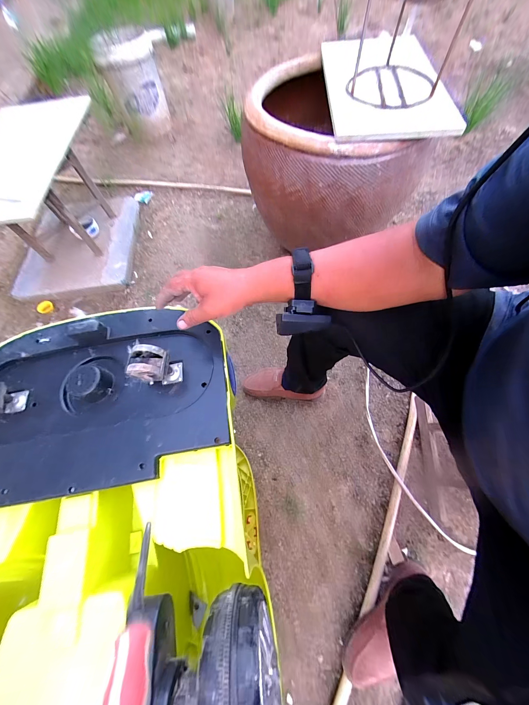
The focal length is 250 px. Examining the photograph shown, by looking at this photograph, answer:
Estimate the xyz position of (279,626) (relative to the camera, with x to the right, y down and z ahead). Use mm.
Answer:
(35, 640, 584)

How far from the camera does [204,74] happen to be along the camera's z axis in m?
1.712

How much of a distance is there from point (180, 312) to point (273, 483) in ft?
1.784

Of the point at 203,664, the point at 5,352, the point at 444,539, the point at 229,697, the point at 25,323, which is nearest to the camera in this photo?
the point at 229,697

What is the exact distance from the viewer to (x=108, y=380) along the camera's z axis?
41.5cm

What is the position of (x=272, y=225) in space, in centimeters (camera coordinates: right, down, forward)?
(2.7, -43.4, 85.5)

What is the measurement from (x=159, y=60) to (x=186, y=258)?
4.815 ft

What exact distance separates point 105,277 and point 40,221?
0.635 meters

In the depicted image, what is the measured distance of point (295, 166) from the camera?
0.594 metres

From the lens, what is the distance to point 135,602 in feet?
0.613

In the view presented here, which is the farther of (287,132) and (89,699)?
(287,132)

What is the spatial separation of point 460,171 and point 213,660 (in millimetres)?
1714

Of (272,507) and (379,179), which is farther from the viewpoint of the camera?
(272,507)

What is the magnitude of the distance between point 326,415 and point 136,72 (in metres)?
1.888

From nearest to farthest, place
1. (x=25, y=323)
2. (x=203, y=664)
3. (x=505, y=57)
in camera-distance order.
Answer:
1. (x=203, y=664)
2. (x=25, y=323)
3. (x=505, y=57)

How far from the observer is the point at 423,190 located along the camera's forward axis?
1.107 metres

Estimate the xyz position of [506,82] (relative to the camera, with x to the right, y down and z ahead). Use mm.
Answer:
(1082, -1210, 1119)

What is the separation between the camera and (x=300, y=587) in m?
0.605

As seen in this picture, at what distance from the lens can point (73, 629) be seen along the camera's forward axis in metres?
0.284

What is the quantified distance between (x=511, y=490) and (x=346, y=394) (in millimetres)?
552

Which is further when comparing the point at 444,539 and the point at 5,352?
the point at 444,539

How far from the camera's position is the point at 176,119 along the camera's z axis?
5.137 ft

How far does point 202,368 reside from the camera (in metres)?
0.408
